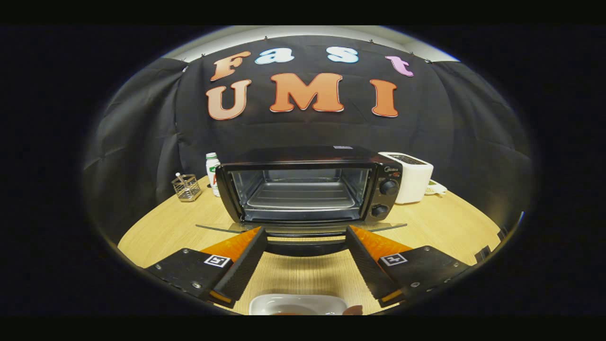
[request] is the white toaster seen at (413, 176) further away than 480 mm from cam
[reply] No.
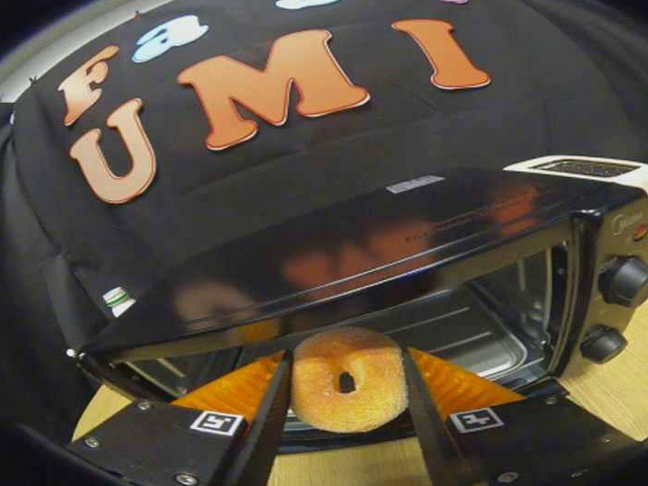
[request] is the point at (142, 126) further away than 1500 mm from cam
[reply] No.
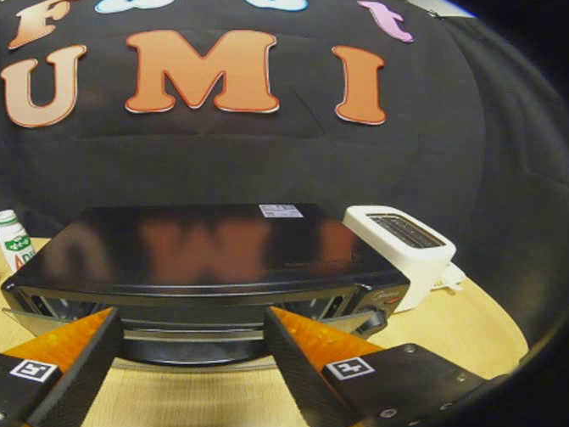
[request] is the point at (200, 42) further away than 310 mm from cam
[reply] Yes.
